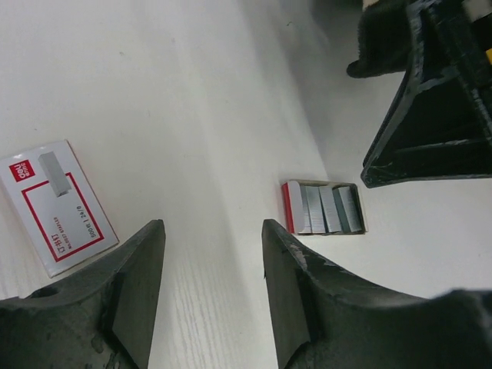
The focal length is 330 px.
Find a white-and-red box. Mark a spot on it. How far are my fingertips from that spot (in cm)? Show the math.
Where the fingertips would meet: pixel (213, 227), depth ≈ 14.9 cm
White-and-red box: pixel (48, 187), depth ≈ 18.0 cm
Forward = object depth - fingertip depth = 18.0 - 14.9 = 3.1 cm
Right of the fingertips ≈ -9.0 cm
Down from the fingertips ≈ -1.7 cm
Distance = √(forward² + right² + down²) = √(3.1² + (-9.0)² + (-1.7)²) = 9.7 cm
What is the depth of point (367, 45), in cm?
23.9
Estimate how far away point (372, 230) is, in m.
0.276
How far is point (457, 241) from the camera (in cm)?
31.4
